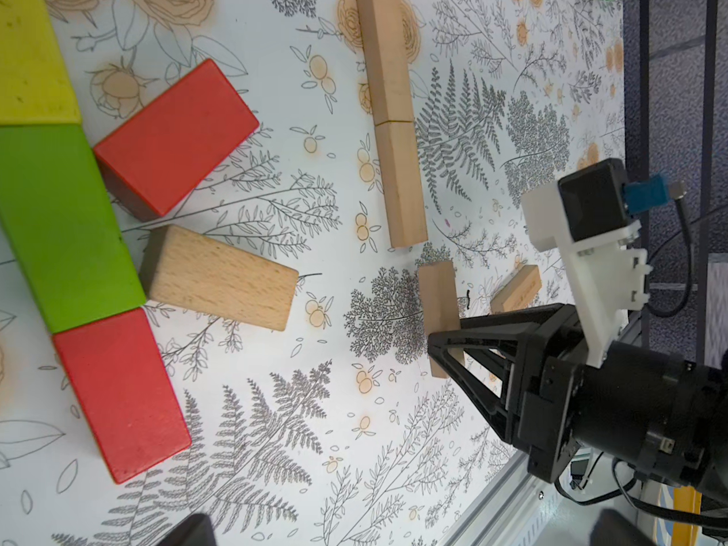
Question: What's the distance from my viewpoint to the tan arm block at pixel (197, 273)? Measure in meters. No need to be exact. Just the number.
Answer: 0.16

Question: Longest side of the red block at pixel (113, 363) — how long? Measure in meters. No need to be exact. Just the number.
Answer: 0.06

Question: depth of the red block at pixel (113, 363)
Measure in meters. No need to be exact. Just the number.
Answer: 0.14

